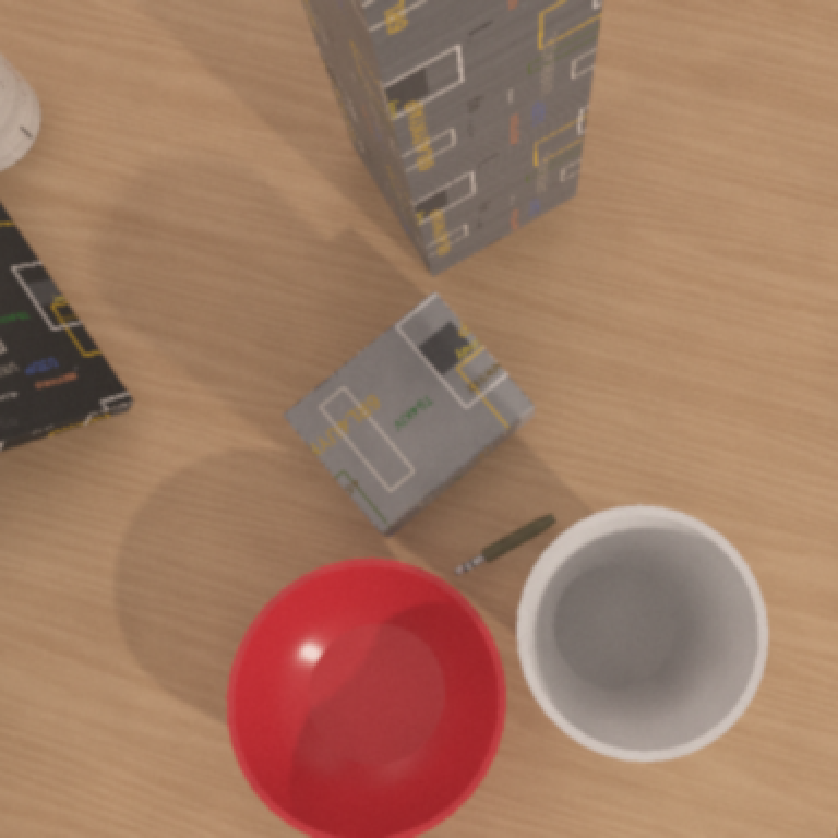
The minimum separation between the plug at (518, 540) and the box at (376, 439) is 28 mm.
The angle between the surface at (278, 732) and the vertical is 41°.
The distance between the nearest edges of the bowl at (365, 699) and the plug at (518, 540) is 18 mm.
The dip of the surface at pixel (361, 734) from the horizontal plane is 0°.
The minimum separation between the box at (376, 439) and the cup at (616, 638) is 58 mm.
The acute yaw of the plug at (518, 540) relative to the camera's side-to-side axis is 28°.
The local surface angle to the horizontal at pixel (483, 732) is 62°.
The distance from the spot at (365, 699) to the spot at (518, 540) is 90 mm.
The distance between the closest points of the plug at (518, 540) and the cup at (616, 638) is 20 mm.
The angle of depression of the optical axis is 78°.
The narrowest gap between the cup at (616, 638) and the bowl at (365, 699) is 16 mm.
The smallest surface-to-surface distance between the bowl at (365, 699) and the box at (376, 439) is 12 mm.
